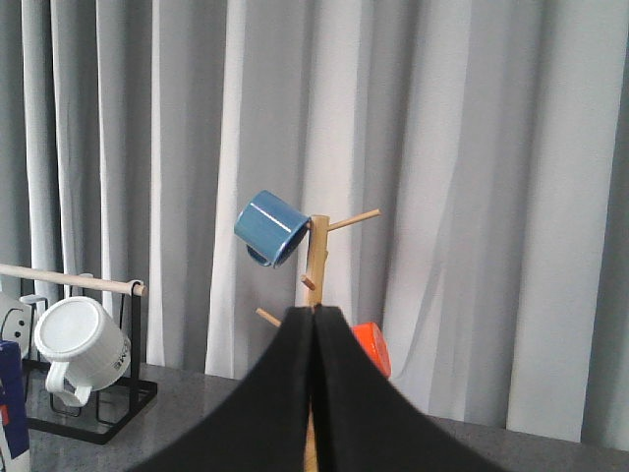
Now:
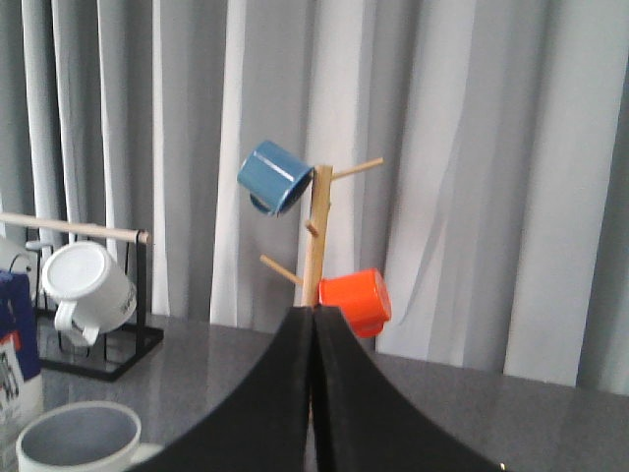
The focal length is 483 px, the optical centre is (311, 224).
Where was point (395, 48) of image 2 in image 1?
[391, 101]
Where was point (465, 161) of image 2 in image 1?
[462, 213]
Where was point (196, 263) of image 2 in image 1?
[192, 311]
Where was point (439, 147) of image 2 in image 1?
[436, 199]
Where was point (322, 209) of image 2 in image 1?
[319, 262]
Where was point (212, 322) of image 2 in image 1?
[208, 373]
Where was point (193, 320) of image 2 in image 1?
[188, 371]
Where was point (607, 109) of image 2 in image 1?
[603, 164]
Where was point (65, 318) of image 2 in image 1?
[57, 378]
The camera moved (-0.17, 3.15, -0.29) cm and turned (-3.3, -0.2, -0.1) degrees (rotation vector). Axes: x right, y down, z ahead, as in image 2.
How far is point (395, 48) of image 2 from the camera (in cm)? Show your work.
Same point in image 1: (391, 101)
Lens distortion: small
Corrected for the turn = (391, 101) rotated by (3.3, 0.2, 0.1) degrees = (394, 71)
Disparity in y = 71 - 48 = 23 px
Pixels from centre = 71 - 224 = -153 px
Depth = (focal length × move down - pixels from centre × move ahead) / disparity = (483 × 3.15 - (-153) × (-0.29)) / 23 = (1521.45 - 44.37) / 23 = 1477.08 / 23 = 64.2 cm
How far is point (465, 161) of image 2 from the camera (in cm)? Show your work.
Same point in image 1: (462, 213)
Lens distortion: small
Corrected for the turn = (462, 213) rotated by (3.3, 0.2, 0.1) degrees = (464, 185)
Disparity in y = 185 - 161 = 24 px
Pixels from centre = 185 - 224 = -39 px
Depth = (focal length × move down - pixels from centre × move ahead) / disparity = (483 × 3.15 - (-39) × (-0.29)) / 24 = (1521.45 - 11.31) / 24 = 1510.14 / 24 = 62.9 cm
